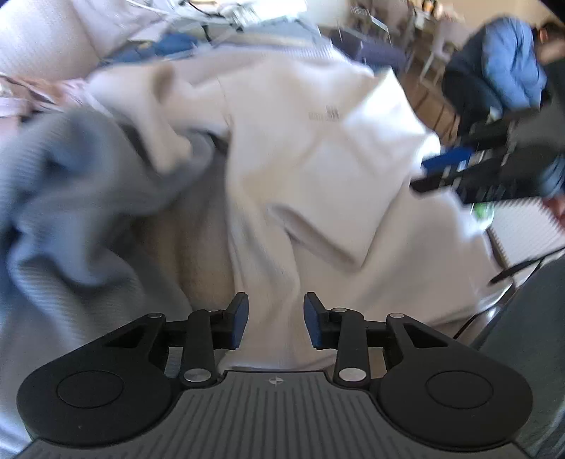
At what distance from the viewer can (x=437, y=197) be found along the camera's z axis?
0.900ft

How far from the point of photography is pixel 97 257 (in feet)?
0.354

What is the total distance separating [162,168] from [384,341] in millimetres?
134

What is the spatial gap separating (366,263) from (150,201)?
0.175 meters

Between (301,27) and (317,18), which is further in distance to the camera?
(317,18)

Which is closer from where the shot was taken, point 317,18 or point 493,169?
point 493,169

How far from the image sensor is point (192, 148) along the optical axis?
0.701ft

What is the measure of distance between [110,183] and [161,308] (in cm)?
10.2

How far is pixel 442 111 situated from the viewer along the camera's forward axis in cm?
95.5

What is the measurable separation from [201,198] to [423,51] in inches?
114.57

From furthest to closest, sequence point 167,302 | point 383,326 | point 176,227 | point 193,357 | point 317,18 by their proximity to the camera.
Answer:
1. point 317,18
2. point 176,227
3. point 167,302
4. point 383,326
5. point 193,357

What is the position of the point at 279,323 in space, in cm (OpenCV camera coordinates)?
(0.3, 6.2, 18.1)

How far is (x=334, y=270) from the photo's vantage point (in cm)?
21.1

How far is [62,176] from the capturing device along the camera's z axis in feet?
0.296

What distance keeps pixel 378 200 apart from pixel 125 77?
24.4cm

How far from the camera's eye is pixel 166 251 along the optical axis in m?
0.226

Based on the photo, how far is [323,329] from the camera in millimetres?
97

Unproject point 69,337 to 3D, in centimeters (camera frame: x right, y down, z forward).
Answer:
(-9.7, 4.7, 8.9)

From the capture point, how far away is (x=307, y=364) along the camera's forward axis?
17.5cm

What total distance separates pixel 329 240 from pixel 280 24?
0.577 metres

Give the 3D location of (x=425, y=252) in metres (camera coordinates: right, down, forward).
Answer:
(0.150, 0.015, 0.234)

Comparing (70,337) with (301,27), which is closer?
(70,337)

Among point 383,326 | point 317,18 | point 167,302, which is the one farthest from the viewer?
point 317,18
